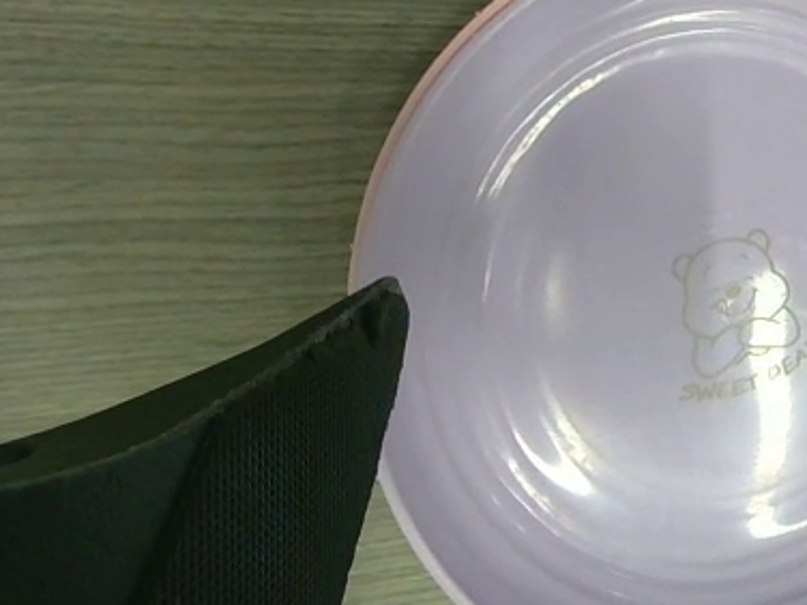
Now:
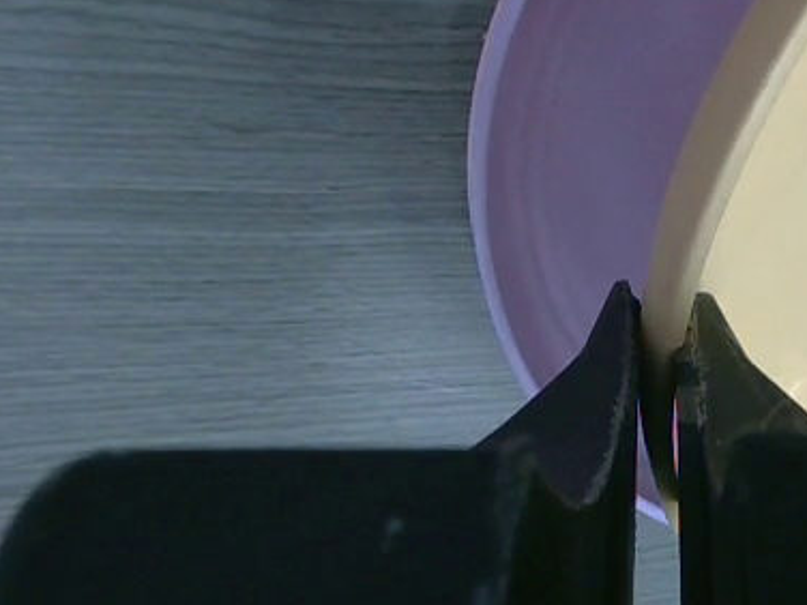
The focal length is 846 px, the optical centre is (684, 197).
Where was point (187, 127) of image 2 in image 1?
[172, 347]
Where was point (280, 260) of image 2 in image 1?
hidden
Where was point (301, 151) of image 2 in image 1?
hidden
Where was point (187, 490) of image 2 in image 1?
on the gripper
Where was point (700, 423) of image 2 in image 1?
on the gripper
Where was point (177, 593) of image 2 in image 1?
on the gripper
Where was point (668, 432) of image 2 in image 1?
on the gripper
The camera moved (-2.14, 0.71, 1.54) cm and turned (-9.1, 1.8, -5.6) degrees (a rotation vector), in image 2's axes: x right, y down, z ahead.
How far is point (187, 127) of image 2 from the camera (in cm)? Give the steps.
In image 1: (172, 347)
Lens distortion: small
Corrected for the turn = (172, 347) rotated by (9.1, -1.8, 5.6) degrees = (135, 161)
Disparity in x = 135 - 187 = -52 px
Pixels from centre = 135 - 684 = -549 px
Depth = (focal length · move right - pixels from centre · move ahead) / disparity = (846 · (-2.14) - (-549) · 1.54) / (-52) = (-1810.44 - (-845.46)) / (-52) = -964.98 / (-52) = 18.6 cm
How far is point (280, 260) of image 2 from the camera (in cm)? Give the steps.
In image 1: hidden, so can't triangulate
Depth ≈ 19.7 cm
